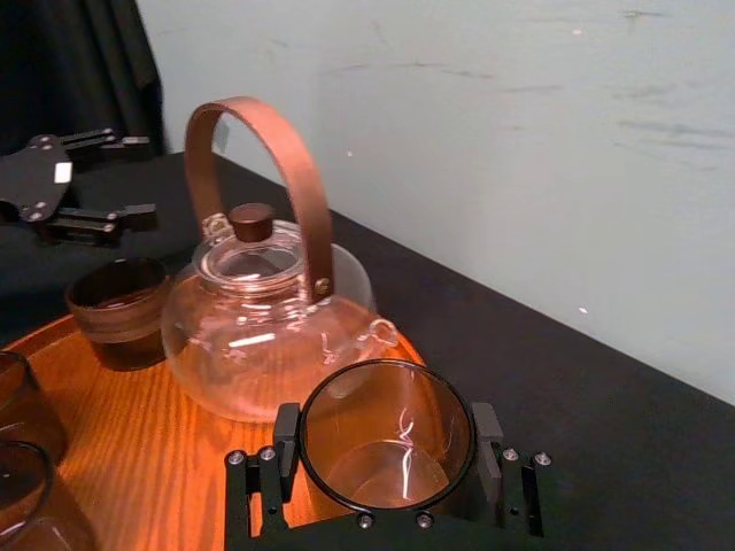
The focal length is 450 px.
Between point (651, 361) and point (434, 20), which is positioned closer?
point (651, 361)

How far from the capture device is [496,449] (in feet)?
0.522

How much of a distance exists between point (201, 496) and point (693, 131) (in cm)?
36.2

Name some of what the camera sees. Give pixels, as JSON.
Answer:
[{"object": "dark smoky drinking glass", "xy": [385, 431]}]

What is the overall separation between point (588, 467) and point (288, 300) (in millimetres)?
202

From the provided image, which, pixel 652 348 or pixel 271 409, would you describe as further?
pixel 652 348

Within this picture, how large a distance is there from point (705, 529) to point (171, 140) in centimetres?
105.9

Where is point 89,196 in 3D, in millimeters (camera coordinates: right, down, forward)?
(-408, -125, 651)

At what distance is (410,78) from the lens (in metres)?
0.423

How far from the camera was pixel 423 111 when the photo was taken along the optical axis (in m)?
0.427

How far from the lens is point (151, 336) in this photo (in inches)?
12.87

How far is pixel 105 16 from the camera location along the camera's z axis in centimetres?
81.9

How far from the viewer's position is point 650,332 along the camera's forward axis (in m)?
0.337

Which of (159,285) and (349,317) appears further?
(159,285)

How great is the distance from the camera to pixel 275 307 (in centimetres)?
26.2

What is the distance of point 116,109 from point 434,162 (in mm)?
764

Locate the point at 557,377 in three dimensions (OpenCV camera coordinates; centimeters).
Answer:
(13.6, 6.9, 32.6)

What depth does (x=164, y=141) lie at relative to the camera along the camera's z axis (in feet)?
3.290
